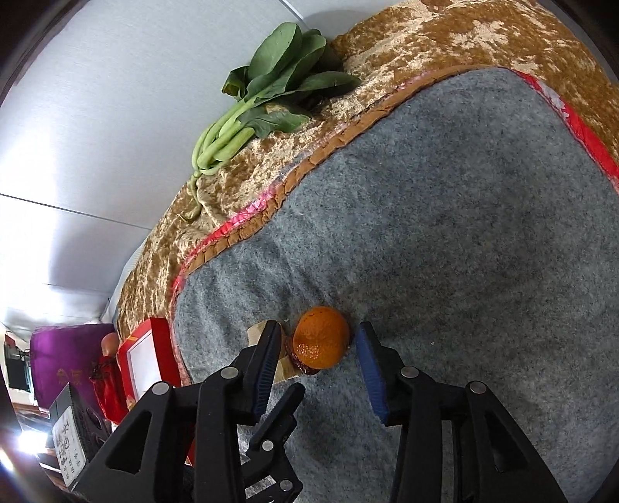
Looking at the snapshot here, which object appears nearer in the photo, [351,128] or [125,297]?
[351,128]

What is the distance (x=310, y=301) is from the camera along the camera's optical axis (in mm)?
149

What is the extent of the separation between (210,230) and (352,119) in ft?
0.583

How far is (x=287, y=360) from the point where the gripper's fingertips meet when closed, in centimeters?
3.8

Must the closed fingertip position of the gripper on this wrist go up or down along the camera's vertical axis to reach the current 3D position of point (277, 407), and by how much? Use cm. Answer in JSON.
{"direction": "down", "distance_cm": 5.1}

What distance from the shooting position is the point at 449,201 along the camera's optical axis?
0.335 feet

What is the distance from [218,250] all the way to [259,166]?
8.4cm

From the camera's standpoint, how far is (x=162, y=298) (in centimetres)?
27.3

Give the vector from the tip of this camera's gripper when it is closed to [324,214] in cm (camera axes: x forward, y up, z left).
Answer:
(0.4, 6.5, -0.4)

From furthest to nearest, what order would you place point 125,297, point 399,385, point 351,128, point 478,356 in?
point 125,297 → point 351,128 → point 478,356 → point 399,385

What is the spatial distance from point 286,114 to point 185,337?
23.0 centimetres

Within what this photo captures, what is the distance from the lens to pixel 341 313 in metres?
0.137

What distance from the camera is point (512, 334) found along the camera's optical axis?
83 mm

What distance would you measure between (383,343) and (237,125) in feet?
0.697

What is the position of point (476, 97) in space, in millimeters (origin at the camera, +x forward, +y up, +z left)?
(82, 91, -87)

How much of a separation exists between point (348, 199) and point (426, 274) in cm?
5.8

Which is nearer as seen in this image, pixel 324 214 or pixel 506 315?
pixel 506 315

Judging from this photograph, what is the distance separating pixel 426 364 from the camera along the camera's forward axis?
107 millimetres

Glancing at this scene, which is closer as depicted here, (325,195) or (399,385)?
(399,385)

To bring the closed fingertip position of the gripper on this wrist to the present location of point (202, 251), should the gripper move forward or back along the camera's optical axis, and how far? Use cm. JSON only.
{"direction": "forward", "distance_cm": 7.4}

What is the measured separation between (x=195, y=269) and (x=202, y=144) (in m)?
0.138

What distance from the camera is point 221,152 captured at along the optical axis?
0.704 feet

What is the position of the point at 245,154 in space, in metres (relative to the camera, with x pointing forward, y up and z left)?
(0.210, 0.109, 0.069)

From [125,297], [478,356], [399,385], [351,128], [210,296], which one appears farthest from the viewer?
[125,297]

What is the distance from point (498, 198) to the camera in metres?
0.087

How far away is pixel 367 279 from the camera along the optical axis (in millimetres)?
125

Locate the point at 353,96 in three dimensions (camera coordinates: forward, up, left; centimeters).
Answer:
(14.8, 12.9, -2.9)
